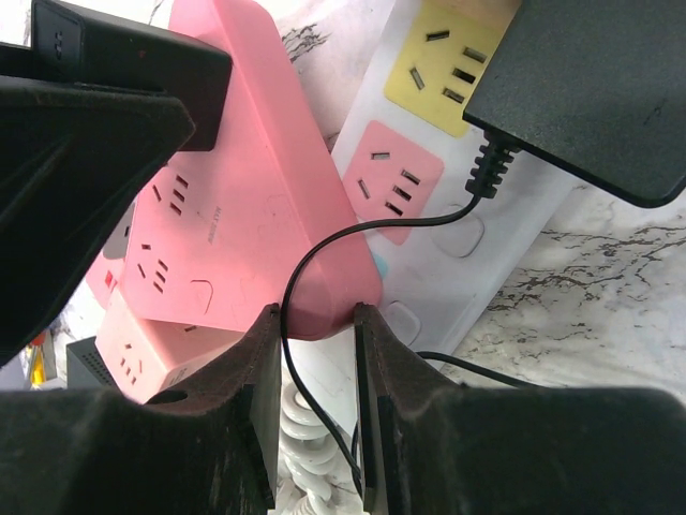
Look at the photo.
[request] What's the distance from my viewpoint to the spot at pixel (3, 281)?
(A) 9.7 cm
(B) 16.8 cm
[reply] A
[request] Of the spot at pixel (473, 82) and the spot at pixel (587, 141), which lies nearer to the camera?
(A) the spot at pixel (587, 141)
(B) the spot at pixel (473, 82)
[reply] A
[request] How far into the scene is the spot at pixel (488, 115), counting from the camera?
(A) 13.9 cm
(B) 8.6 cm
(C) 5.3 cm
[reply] B
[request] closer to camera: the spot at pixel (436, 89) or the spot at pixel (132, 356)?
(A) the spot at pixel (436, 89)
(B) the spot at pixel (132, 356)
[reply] A
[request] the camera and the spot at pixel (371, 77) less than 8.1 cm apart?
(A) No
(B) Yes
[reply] A
